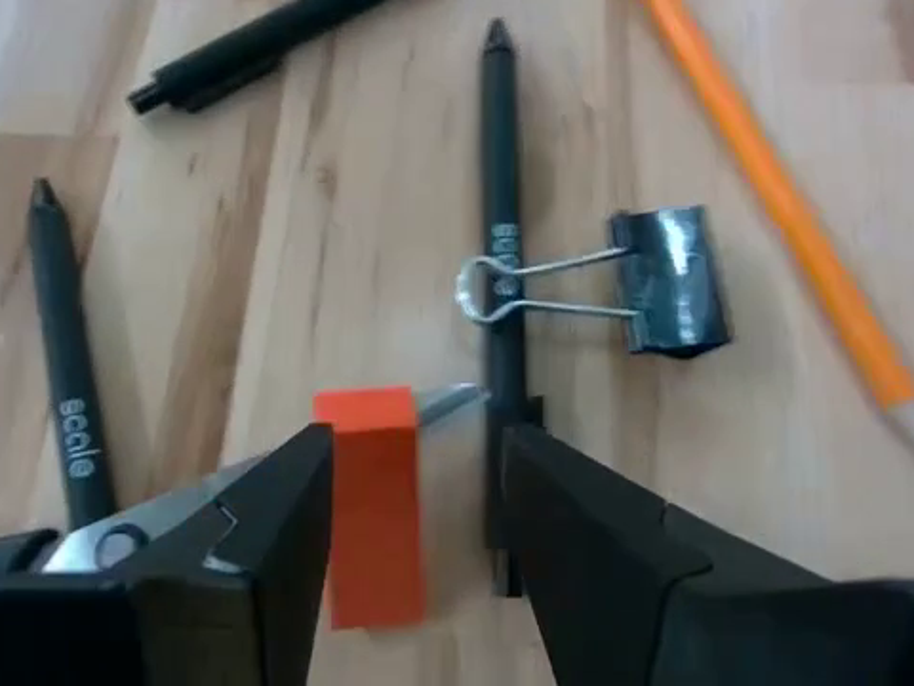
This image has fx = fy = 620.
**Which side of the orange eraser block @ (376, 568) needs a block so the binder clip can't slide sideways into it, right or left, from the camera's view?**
right

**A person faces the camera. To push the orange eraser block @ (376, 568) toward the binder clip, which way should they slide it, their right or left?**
left

